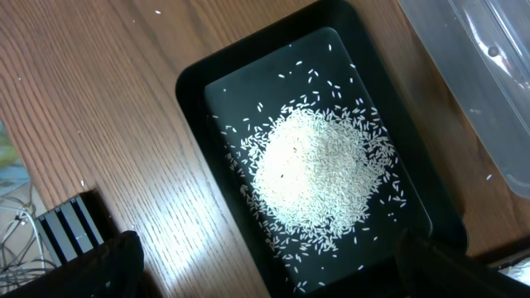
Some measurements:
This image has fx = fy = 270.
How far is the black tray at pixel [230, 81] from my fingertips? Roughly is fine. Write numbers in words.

Two hundred twenty-three millimetres.

